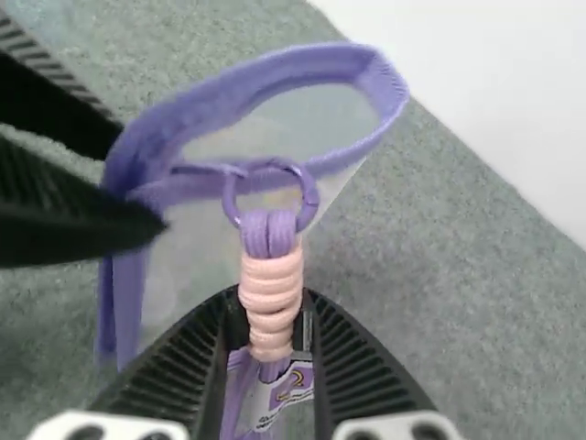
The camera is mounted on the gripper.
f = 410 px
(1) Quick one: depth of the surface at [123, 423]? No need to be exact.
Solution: Approx. 0.07 m.
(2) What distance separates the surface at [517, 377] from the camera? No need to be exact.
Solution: Approx. 0.36 m.
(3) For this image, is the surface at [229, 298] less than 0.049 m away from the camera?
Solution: No.
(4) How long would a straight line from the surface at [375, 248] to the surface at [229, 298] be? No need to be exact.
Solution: Approx. 0.28 m.
